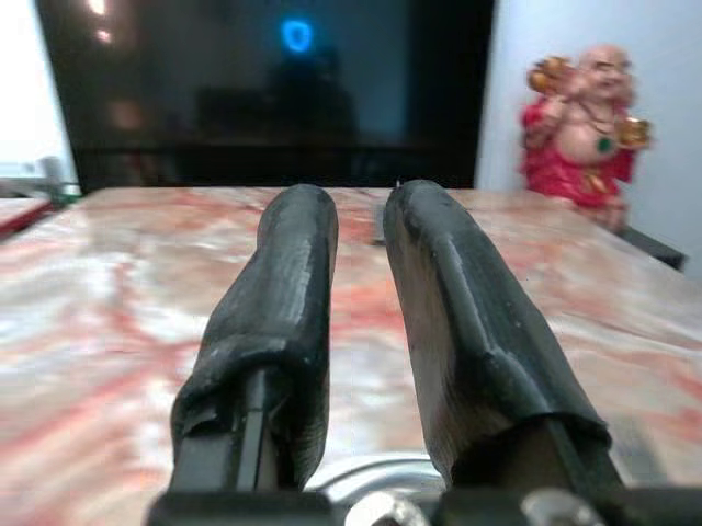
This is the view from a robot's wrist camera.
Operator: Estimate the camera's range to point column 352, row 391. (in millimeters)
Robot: 336
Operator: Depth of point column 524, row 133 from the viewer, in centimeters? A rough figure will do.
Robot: 112
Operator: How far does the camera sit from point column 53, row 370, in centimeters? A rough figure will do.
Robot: 35
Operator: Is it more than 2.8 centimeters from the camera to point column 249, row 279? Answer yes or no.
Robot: Yes.
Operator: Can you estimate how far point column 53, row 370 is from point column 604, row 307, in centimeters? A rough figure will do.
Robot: 53
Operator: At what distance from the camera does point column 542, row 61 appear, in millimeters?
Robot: 1147
